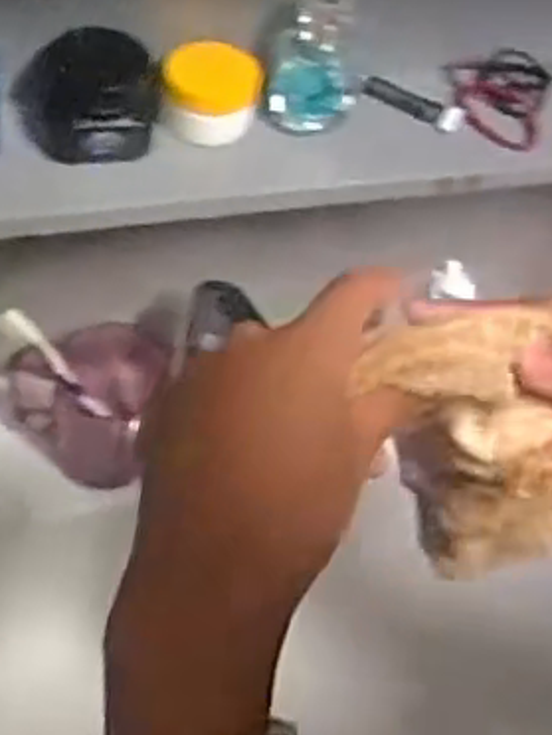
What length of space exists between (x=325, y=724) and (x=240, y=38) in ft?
1.742

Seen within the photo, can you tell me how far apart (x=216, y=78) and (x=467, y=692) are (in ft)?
1.761

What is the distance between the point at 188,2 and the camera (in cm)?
62.3

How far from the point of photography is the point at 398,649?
0.921 m

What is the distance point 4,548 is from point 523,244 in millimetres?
503

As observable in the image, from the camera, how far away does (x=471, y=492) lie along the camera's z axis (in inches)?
19.75

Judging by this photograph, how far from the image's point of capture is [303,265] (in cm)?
89.7

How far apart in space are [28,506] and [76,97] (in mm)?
370

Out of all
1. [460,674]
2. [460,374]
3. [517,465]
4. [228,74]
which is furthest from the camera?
[460,674]

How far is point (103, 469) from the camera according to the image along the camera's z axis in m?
0.873

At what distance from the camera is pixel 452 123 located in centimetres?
68.6

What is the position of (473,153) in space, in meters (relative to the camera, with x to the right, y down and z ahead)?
(0.120, -0.131, 0.680)

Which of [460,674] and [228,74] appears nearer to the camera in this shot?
[228,74]

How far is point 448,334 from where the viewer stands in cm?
42.4

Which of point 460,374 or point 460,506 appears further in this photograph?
point 460,506

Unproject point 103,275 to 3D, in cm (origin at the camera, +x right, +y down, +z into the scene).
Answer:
(-13.0, -6.9, 83.6)

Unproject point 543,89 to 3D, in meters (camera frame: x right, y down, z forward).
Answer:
(0.175, -0.182, 0.728)

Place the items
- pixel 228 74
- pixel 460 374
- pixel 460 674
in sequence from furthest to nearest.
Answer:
pixel 460 674 → pixel 228 74 → pixel 460 374

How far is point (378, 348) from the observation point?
1.373ft

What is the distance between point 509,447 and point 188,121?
0.275 m

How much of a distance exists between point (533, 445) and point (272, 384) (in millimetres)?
129

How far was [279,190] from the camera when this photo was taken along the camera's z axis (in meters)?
0.644
